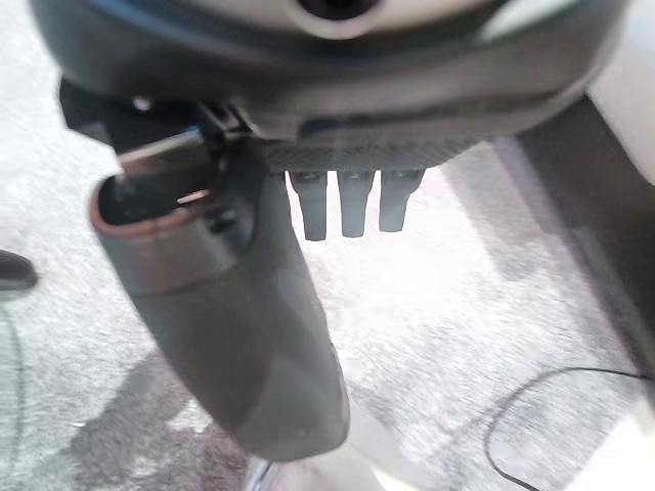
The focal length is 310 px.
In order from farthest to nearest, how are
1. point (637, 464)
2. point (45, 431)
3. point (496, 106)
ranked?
point (637, 464), point (45, 431), point (496, 106)

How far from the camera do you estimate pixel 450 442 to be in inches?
17.93

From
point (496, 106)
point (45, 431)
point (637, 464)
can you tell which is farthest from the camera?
point (637, 464)

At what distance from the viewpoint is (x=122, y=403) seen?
16.25 inches

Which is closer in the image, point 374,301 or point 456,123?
point 456,123

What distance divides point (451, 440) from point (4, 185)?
77.3cm

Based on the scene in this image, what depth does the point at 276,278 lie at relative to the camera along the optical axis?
0.218 feet

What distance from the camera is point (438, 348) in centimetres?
48.6

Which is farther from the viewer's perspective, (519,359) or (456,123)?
(519,359)

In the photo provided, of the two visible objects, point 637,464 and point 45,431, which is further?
point 637,464

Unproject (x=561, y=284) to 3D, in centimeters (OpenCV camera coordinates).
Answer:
(40.9, 5.3, 53.8)

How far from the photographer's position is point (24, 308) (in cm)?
42.6

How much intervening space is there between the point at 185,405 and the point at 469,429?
414mm

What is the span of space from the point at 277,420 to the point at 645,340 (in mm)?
696

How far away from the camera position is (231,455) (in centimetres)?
41.6

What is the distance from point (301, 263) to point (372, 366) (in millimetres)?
432

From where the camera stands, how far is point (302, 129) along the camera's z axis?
5.5cm

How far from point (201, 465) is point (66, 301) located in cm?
29.6

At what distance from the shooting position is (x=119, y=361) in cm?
42.4

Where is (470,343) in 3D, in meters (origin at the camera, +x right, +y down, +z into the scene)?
(0.230, 0.142, 0.495)

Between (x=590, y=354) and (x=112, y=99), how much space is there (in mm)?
692

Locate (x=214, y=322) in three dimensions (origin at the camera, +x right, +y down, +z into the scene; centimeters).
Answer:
(-2.3, 1.4, 6.3)

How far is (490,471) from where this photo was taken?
45.3 centimetres
